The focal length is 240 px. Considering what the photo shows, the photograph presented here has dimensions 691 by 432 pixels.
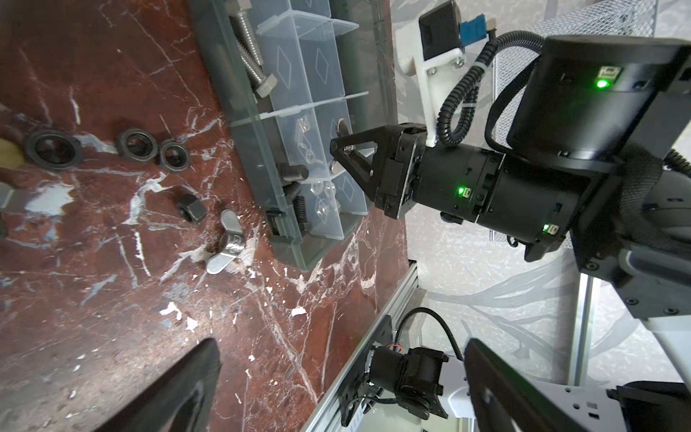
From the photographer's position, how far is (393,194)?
19.4 cm

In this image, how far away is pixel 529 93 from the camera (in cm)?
14.9

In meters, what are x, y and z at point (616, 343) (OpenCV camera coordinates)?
(0.580, 0.255, 0.512)

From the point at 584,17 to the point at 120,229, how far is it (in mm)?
630

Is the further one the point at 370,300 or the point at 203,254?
the point at 370,300

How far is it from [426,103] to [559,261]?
554 mm

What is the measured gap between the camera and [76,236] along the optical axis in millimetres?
151

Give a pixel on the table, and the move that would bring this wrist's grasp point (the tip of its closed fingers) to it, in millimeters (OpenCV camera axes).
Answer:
[112, 299], offset (-158, 3, 70)

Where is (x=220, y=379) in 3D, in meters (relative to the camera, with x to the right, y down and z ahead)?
(-0.117, 0.148, 0.232)

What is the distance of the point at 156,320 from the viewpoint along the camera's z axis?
187 mm

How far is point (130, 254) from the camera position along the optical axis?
173mm

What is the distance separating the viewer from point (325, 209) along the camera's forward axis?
28.7 cm

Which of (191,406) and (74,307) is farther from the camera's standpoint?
(74,307)

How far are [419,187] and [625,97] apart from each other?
11.9cm

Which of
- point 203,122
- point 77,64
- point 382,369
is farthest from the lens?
point 382,369

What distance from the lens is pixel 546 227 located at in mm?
166

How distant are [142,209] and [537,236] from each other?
11.29 inches

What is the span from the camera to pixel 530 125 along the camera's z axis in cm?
15.0
